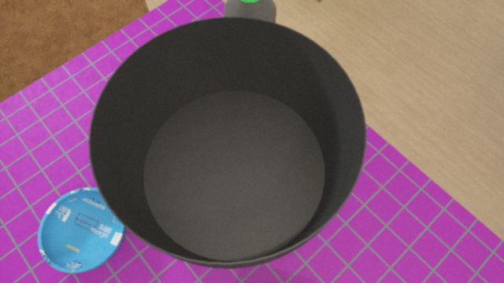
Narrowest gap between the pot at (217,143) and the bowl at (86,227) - 1.4 cm
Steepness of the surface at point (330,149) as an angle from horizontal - 77 deg
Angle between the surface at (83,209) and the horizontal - 31 deg
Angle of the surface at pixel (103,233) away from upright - 90 deg
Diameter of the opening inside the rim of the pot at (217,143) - 22.4 cm
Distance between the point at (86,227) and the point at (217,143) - 16.1 cm
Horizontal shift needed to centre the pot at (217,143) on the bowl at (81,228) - 16.0 cm
